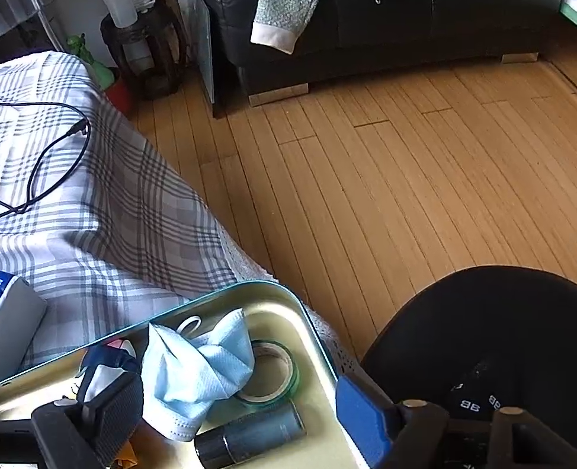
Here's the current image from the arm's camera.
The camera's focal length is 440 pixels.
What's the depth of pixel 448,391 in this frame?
14.3 in.

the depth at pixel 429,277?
31.1 in.

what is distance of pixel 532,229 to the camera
32.9 in.

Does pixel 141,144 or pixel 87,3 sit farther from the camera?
Pixel 87,3.

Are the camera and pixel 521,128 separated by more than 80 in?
Nope.

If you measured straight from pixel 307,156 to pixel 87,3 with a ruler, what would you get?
27.6 in.

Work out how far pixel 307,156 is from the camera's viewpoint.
39.0 in.

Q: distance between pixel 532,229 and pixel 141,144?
30.3 in.

